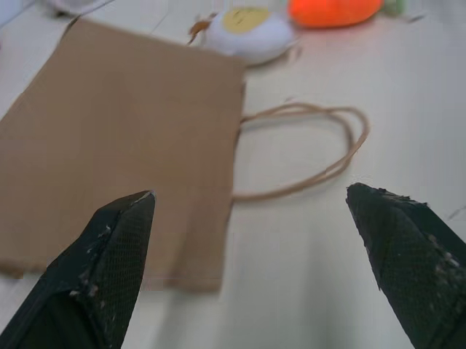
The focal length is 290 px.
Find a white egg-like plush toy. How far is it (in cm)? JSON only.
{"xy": [253, 34], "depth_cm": 28.3}
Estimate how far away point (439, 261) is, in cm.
6.0
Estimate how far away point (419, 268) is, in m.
0.066
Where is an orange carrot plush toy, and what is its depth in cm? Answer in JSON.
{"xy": [317, 14], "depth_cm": 32.6}
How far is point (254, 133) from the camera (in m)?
0.250
